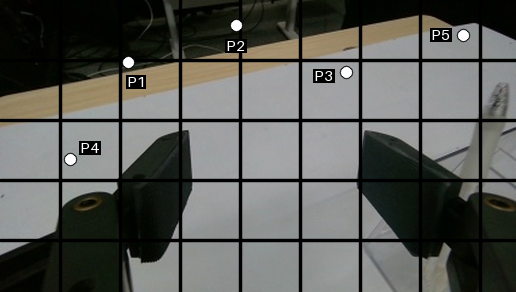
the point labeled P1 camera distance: 59.6 inches
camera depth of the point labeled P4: 10.6 inches
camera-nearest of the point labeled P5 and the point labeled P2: the point labeled P5
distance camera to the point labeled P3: 14.8 inches
